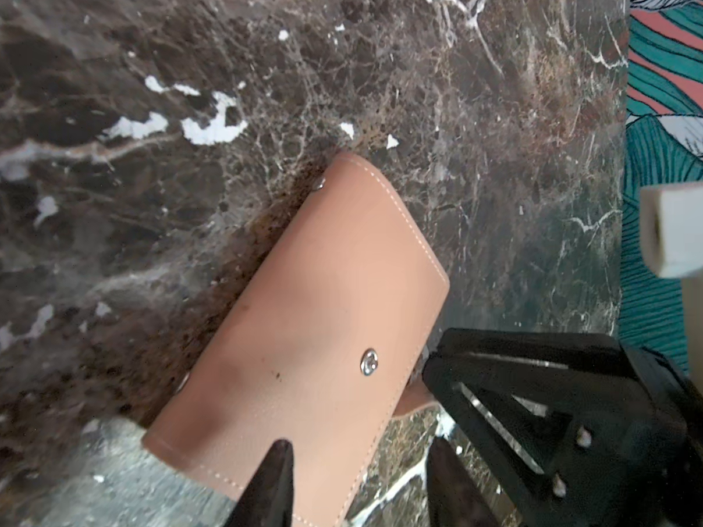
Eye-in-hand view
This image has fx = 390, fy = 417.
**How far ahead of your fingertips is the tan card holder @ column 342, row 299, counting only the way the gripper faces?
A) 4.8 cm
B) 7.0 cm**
A

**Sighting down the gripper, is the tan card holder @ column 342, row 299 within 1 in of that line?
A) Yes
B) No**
A

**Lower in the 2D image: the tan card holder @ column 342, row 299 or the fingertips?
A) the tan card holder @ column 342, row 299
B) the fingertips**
B

